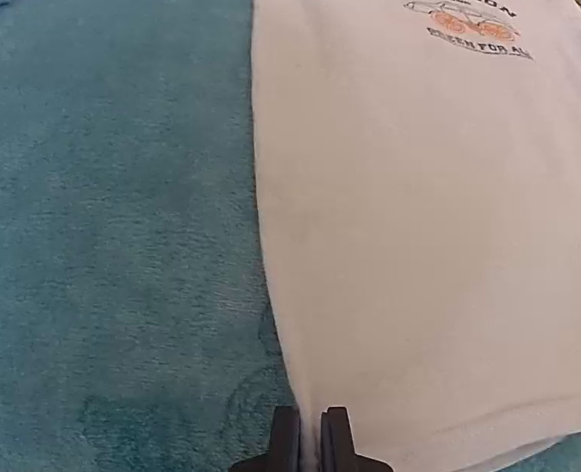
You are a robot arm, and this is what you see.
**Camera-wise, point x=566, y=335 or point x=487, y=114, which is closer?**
point x=566, y=335

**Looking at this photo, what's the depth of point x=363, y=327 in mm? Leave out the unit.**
153

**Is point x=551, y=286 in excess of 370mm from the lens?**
No

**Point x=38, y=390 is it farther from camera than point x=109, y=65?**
No

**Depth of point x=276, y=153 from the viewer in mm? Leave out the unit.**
189

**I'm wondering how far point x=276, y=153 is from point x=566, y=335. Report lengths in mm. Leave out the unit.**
141

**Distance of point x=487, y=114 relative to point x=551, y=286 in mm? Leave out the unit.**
105

